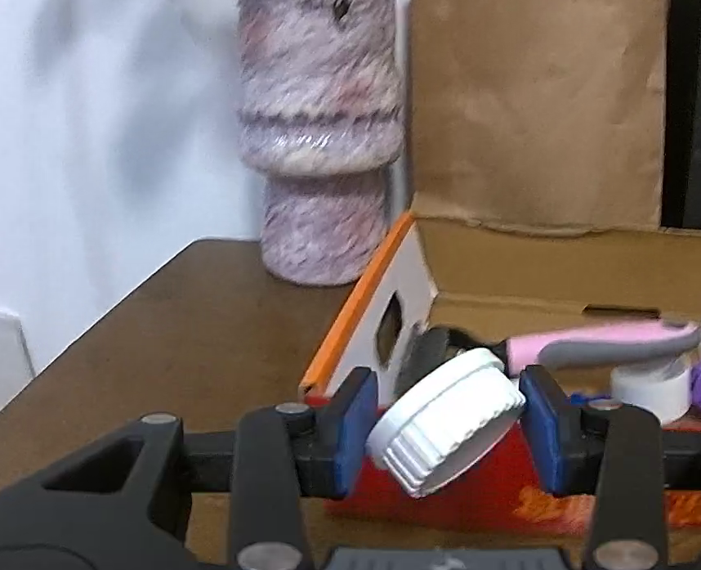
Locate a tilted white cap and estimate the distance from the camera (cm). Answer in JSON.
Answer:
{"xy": [448, 433], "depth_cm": 12.7}

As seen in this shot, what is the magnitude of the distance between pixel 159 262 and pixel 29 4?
0.347 metres

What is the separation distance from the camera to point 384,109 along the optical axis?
17.71 inches

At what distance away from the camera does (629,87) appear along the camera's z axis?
1.358ft

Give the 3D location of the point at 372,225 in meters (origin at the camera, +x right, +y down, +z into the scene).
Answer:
(0.018, -0.049, 0.499)

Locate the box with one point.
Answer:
(546,508)

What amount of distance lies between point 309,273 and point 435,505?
274mm

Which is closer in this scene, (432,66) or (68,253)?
(432,66)

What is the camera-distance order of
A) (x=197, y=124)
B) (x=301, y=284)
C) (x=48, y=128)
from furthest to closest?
(x=48, y=128)
(x=197, y=124)
(x=301, y=284)

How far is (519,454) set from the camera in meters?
0.227

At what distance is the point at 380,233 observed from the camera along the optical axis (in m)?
0.510

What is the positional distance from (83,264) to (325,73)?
458mm

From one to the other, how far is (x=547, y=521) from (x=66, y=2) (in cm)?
67.1

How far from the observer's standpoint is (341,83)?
1.382ft

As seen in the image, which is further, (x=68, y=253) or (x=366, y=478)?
(x=68, y=253)

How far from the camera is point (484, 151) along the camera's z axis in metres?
0.470

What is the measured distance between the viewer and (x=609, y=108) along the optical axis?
0.421 meters

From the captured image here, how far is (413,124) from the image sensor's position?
0.496 m

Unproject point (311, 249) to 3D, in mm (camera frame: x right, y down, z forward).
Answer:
(-31, -28, 488)
